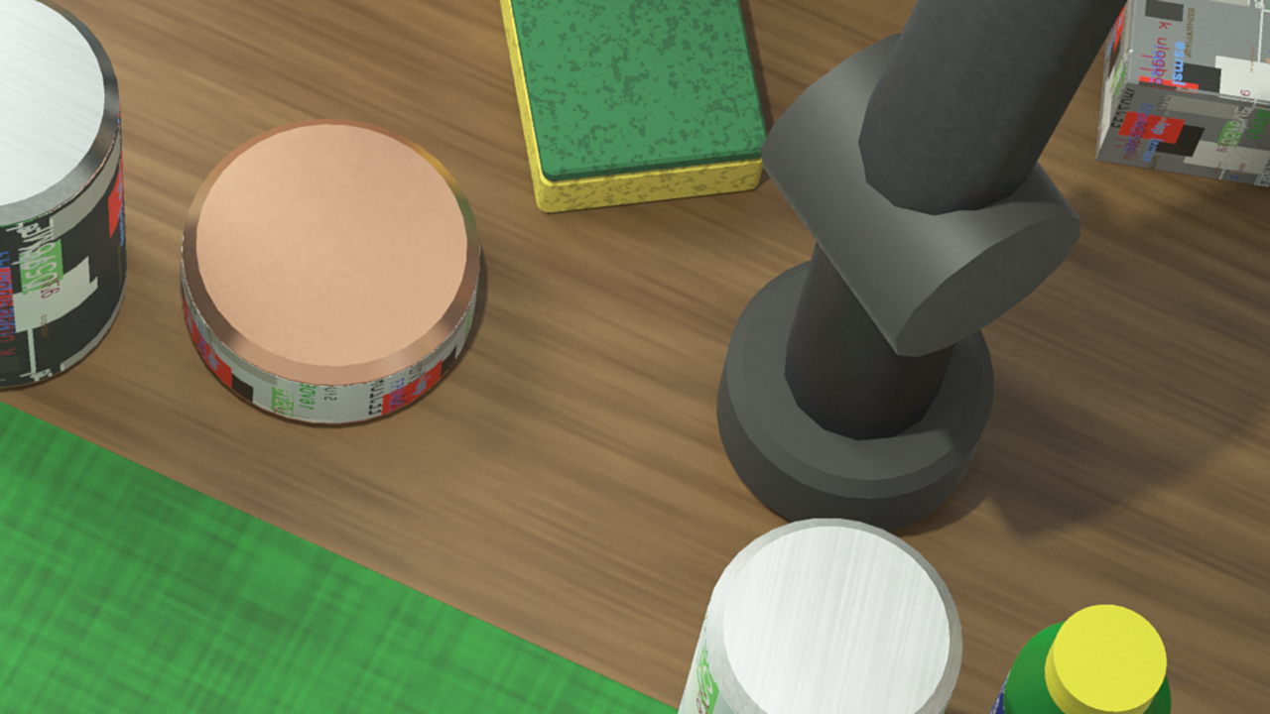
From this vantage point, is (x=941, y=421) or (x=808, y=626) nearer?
(x=808, y=626)

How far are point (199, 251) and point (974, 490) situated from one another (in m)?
0.234

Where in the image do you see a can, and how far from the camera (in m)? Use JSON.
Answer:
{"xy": [329, 271], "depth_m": 1.212}

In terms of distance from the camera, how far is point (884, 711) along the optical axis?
1076 millimetres

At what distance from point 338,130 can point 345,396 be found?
8.0 cm

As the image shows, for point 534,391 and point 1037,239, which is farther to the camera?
point 534,391

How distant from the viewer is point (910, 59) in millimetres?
1052

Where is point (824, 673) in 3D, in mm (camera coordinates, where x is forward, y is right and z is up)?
(1079, 48, -80)

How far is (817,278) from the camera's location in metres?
1.150

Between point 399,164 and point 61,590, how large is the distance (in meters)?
0.156

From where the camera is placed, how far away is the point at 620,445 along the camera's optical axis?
4.052ft

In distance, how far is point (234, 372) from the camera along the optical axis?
1215 millimetres

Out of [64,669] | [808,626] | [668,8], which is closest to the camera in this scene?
[808,626]

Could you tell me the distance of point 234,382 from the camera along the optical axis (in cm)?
122.1

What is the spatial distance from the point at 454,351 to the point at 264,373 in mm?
60

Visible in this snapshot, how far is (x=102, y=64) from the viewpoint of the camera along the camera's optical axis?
3.771 feet

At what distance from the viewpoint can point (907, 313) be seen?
3.569 ft

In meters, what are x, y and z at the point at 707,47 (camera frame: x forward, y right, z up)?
(1.263, 0.022, 0.092)
